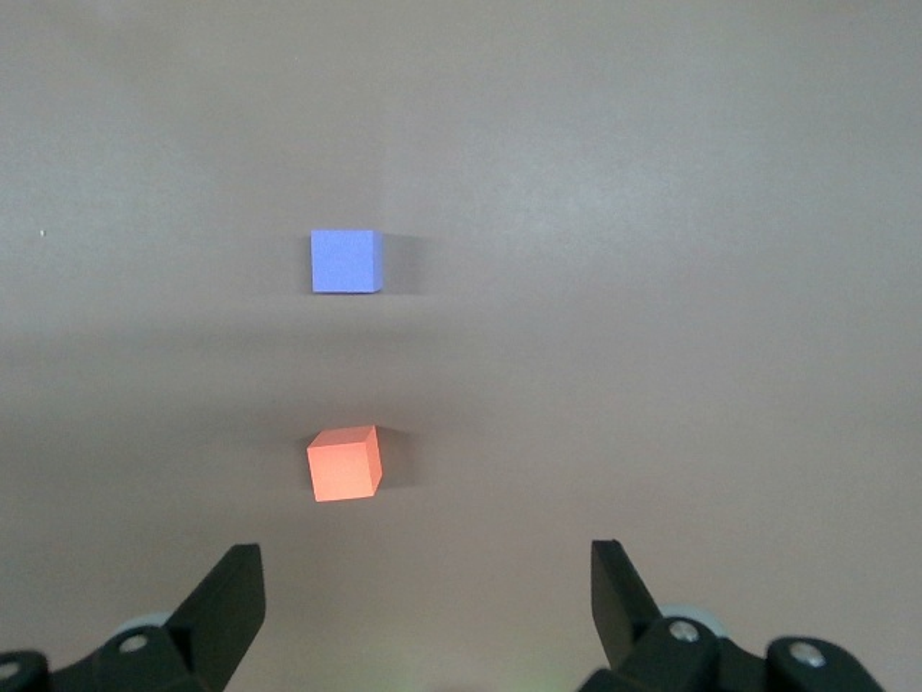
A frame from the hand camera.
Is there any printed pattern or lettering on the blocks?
No, the visible faces of the blocks are plain, with no printing or lettering.
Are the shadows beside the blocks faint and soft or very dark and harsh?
Fairly faint and soft
Not the length, the width: how wide is the purple block at (346, 261)? Give it in millimetres. No need to be exact. Say it as you would aloud.
sixty-seven millimetres
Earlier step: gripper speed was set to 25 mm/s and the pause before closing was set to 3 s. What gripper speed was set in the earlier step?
25 mm/s
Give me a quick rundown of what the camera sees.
Two small blocks, one blue and one orange, rest on a plain grey surface, with the blue one farther up the picture. Two black gripper fingers reach in from the bottom left and bottom right. Neither block is being held.
